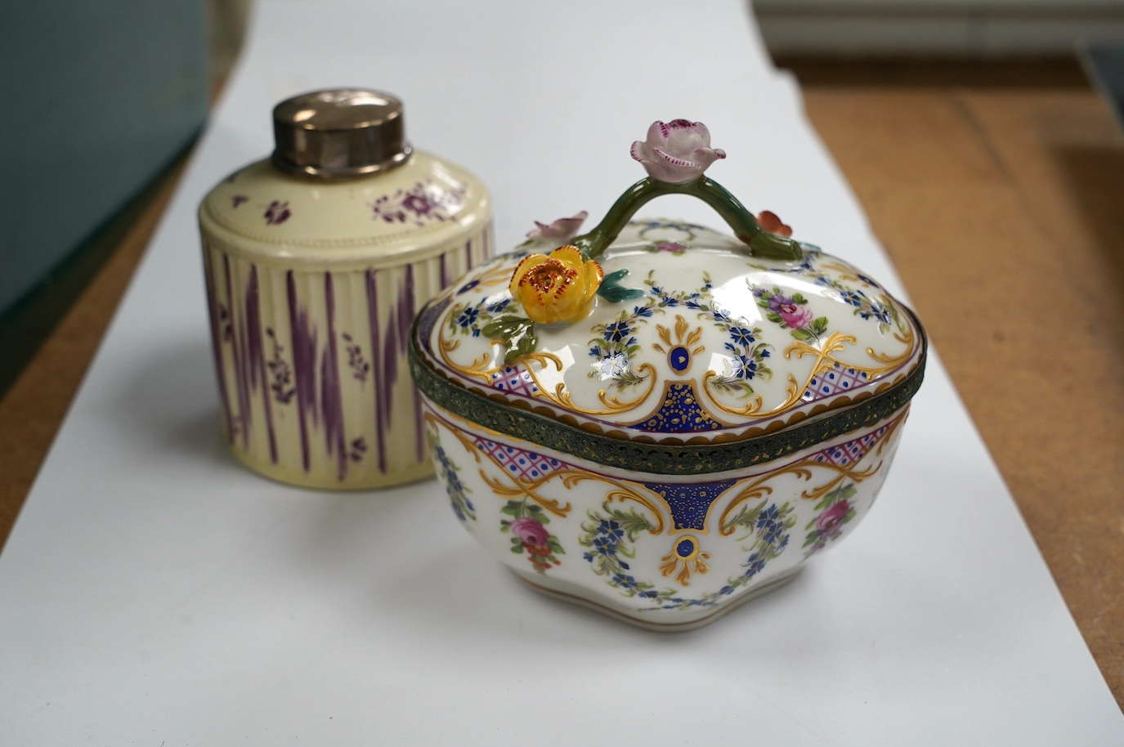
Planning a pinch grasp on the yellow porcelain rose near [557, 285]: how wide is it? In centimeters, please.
2.7 cm wide.
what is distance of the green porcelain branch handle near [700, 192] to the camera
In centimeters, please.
Roughly 55.3 cm from the viewpoint.
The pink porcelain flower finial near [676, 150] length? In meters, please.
Estimated 0.027 m.
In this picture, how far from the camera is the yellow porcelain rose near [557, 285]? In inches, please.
I'd say 20.8 in.
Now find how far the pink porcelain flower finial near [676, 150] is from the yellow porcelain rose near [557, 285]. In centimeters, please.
I'd say 5.6 cm.
